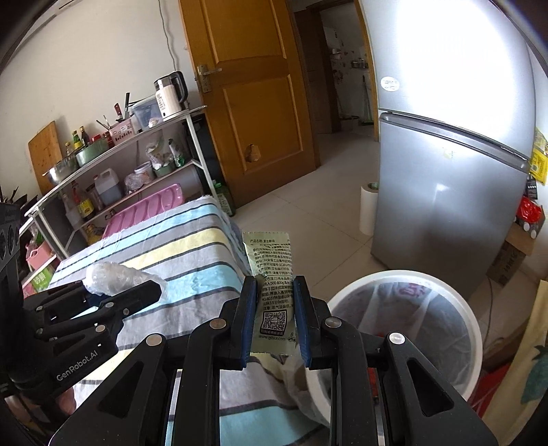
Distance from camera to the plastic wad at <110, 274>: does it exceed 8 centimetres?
Yes.
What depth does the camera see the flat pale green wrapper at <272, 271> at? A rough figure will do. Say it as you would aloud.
Twelve centimetres.
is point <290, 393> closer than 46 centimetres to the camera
Yes.
